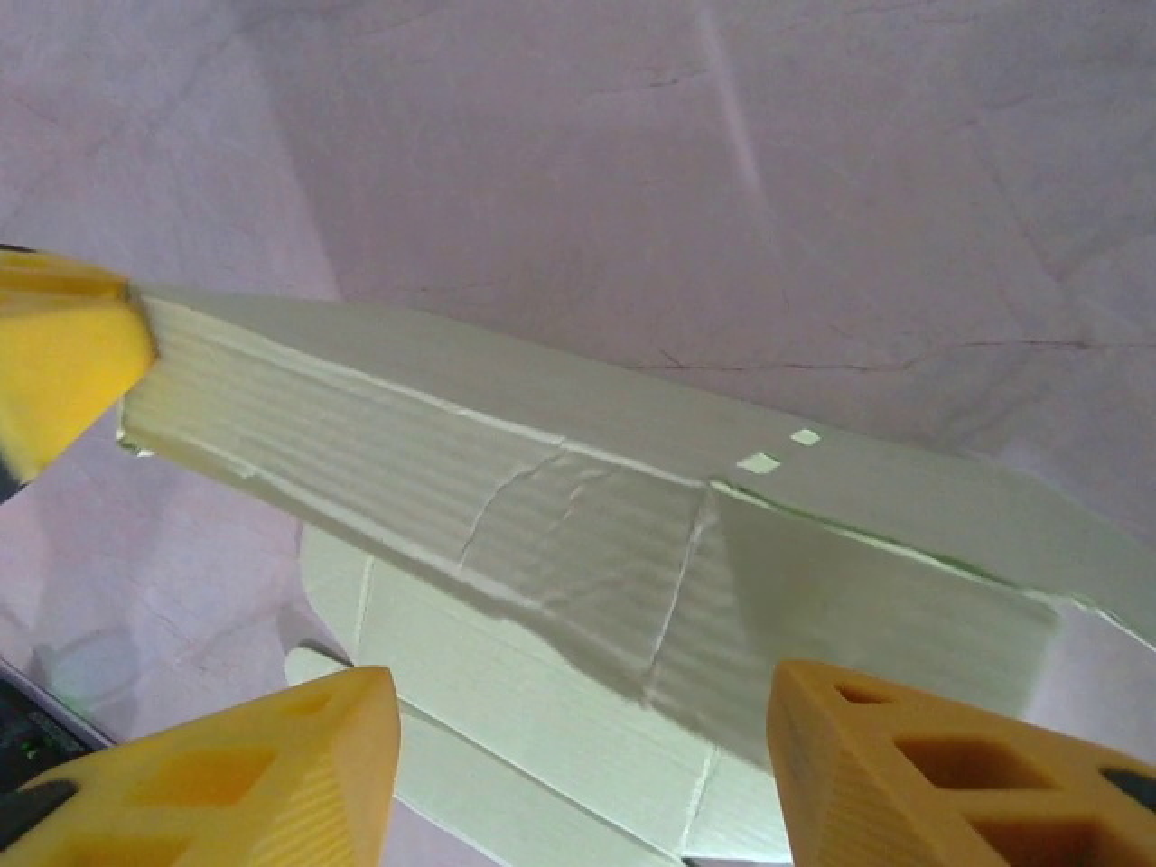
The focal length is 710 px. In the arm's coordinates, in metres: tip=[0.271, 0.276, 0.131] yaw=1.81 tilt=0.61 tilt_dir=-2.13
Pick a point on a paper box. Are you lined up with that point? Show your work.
Paper box: pixel (604, 542)
Where the gripper would land if lowered vertically: (630, 661)
Offset right in the image ≈ -0.004 m
Offset up in the image ≈ 0.017 m
Image right, in the arm's axes = (cos(yaw), sin(yaw)) = (cos(1.81), sin(1.81)) = (-0.237, 0.972)
Image up, in the arm's axes = (-sin(yaw), cos(yaw)) = (-0.972, -0.237)
Move = offset right × image right + offset up × image up = -0.004 × (-0.237, 0.972) + 0.017 × (-0.972, -0.237) = (-0.016, -0.008) m
Goal = tip + move = (0.271, 0.276) + (-0.016, -0.008) = (0.255, 0.268) m
Distance to move = √((-0.016)² + (-0.008)²) = 0.018 m
Lined up (within 0.02 m)? 0.018 < 0.02, so yes
